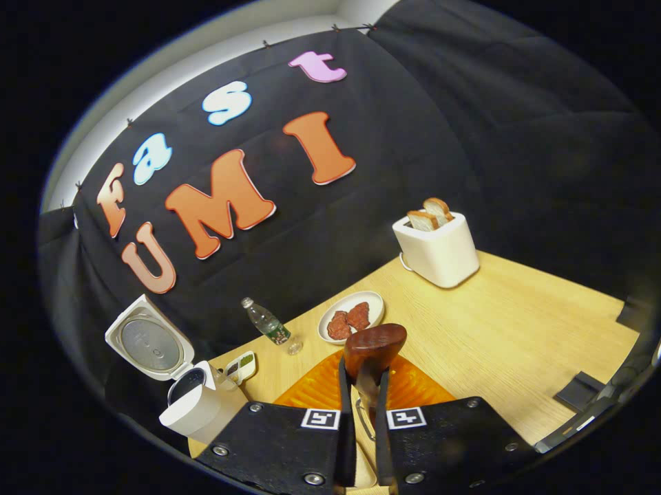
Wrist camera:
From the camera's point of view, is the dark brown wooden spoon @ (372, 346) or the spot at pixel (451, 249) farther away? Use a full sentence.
Of the spot at pixel (451, 249) and the dark brown wooden spoon @ (372, 346), the more remote from the camera is the spot at pixel (451, 249).
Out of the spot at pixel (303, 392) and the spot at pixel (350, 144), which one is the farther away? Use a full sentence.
Depth comparison of the spot at pixel (303, 392) and the spot at pixel (350, 144): the farther is the spot at pixel (350, 144).
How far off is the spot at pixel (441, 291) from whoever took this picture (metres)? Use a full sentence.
Seen from the camera, the spot at pixel (441, 291) lies at a depth of 0.441 m.
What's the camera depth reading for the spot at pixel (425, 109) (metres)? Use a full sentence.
By my estimate, the spot at pixel (425, 109) is 0.658 m from the camera.
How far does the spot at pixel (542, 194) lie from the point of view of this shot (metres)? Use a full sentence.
The distance between the camera and the spot at pixel (542, 194) comes out to 0.446 m.
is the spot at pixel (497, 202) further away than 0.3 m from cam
Yes.
